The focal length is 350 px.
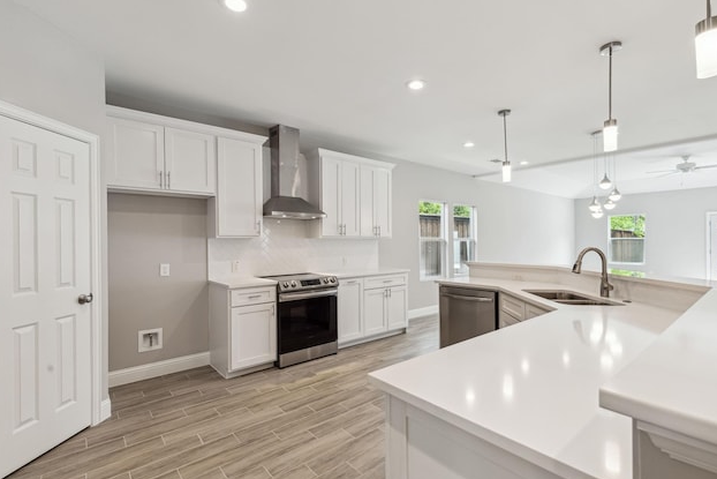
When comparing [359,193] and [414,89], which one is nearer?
[414,89]

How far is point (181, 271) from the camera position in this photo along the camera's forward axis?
11.8ft

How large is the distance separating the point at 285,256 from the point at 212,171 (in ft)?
4.46

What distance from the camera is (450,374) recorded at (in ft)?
3.89

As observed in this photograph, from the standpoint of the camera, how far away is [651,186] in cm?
839

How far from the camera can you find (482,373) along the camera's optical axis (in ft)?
3.89

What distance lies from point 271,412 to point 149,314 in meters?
1.65

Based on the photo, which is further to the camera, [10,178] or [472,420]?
[10,178]

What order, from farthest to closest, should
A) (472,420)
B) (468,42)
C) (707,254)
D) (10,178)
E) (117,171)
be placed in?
(707,254) → (117,171) → (468,42) → (10,178) → (472,420)

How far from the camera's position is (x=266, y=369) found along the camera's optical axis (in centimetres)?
365

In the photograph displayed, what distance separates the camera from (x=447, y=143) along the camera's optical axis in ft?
16.3

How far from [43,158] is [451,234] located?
584cm

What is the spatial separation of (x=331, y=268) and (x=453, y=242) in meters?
2.86

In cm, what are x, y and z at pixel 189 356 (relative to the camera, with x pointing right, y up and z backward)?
(-178, -123, -366)

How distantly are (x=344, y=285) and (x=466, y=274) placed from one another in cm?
351

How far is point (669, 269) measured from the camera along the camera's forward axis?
329 inches

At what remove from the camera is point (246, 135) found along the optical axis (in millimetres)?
3727

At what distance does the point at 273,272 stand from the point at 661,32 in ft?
13.1

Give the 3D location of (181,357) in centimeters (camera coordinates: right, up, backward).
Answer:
(-184, -122, -361)

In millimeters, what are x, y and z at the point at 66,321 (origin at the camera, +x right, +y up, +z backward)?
(-1953, -547, -2316)

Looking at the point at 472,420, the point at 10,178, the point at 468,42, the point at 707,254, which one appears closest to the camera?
the point at 472,420

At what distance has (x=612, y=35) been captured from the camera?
2361 mm

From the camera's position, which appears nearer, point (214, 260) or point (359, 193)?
point (214, 260)
